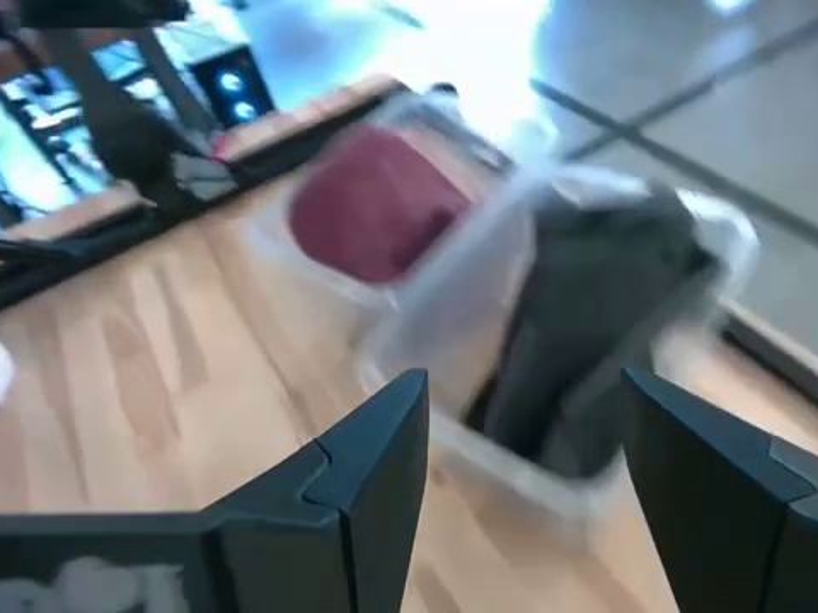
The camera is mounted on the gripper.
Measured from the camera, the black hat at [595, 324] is 33.1 centimeters away.
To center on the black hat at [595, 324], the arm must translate right.
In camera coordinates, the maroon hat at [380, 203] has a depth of 49.9 centimeters.
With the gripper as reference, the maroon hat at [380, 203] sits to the left.
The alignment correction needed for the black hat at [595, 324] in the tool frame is 5.6 centimeters to the right and 7.0 centimeters down.
